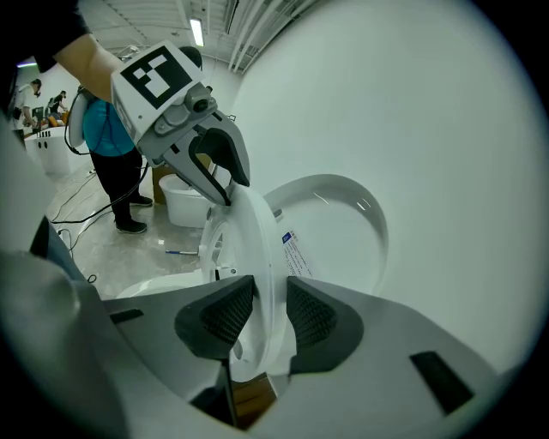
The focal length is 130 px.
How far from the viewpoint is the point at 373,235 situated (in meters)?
0.189

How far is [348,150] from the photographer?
28.2cm

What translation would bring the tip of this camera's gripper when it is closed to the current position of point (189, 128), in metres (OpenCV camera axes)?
(-0.089, -0.152, 0.012)

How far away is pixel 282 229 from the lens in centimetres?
34.9

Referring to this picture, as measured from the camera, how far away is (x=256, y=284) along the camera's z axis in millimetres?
110

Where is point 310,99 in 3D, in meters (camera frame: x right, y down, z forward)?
(0.158, -0.474, 0.423)

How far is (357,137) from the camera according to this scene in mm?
262

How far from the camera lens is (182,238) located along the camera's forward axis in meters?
1.052

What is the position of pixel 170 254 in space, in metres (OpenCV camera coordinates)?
(-0.839, 0.332, 0.883)

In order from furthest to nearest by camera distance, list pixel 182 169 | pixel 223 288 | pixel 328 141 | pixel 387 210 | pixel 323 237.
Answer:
pixel 328 141, pixel 323 237, pixel 387 210, pixel 182 169, pixel 223 288

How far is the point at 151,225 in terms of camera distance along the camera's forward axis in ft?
3.221

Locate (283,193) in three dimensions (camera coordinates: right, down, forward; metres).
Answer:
(0.029, -0.054, 0.340)

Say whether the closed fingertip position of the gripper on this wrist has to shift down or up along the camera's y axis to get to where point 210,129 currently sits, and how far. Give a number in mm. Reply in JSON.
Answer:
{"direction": "up", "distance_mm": 160}

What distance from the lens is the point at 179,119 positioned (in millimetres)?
103

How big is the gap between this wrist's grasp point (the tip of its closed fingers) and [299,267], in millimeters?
204

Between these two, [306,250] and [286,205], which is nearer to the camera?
[306,250]

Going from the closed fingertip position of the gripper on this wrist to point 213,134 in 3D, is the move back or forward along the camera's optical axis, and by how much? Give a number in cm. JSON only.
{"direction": "forward", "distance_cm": 4.0}

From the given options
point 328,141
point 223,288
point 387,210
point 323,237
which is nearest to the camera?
point 223,288

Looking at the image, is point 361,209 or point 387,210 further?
point 361,209

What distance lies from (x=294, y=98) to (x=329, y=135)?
0.399 metres

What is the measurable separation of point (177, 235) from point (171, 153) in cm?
125.1

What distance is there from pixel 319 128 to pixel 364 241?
37.7 centimetres

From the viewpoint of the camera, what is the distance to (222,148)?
168 millimetres

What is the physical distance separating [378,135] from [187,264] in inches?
50.10

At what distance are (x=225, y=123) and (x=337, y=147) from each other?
11.64 inches

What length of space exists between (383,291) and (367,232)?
10.0 centimetres

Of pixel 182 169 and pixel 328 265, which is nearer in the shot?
pixel 182 169
